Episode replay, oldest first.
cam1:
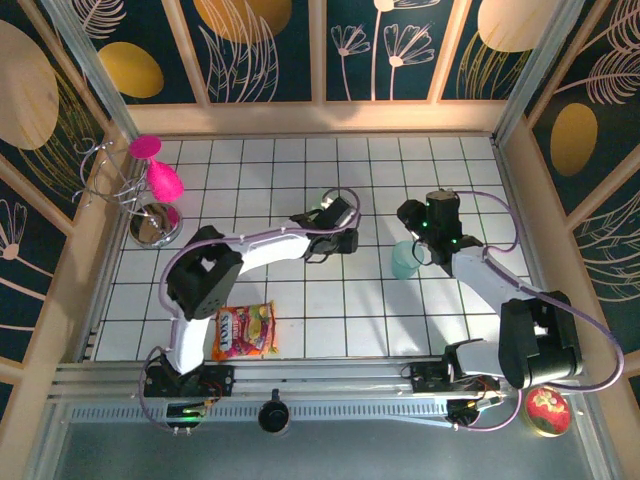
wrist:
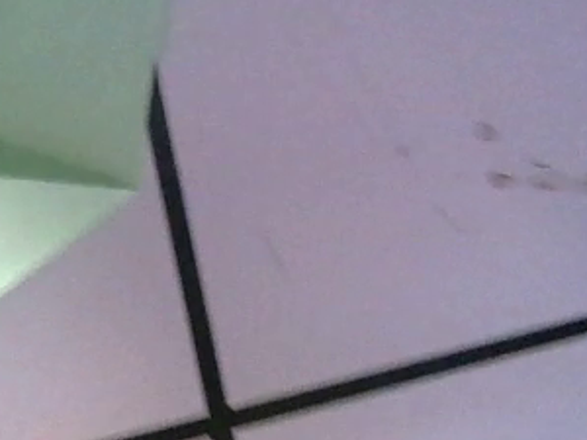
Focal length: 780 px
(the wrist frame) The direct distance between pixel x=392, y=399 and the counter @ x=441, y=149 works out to 1.9 inches.
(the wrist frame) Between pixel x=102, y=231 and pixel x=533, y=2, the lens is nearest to pixel x=102, y=231.
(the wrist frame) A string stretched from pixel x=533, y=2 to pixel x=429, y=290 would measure 2.5 inches.
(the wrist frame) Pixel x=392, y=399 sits 5.6 inches from the camera.
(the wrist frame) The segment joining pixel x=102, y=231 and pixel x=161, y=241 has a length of 0.4 inches.
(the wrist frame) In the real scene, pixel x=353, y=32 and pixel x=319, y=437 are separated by 3.0 inches, point to point.
